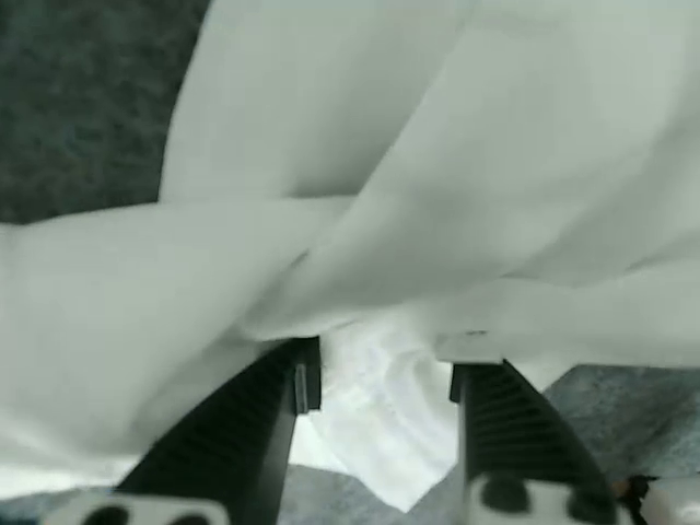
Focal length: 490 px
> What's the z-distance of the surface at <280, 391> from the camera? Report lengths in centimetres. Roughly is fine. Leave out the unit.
14
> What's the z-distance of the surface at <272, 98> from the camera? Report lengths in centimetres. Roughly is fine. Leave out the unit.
9
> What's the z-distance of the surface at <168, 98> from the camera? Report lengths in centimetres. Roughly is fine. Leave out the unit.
8
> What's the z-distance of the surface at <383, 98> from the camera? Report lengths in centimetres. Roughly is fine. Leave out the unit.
9
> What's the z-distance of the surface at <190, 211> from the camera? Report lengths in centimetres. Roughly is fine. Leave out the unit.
10
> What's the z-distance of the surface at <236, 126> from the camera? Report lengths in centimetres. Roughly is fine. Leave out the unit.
9
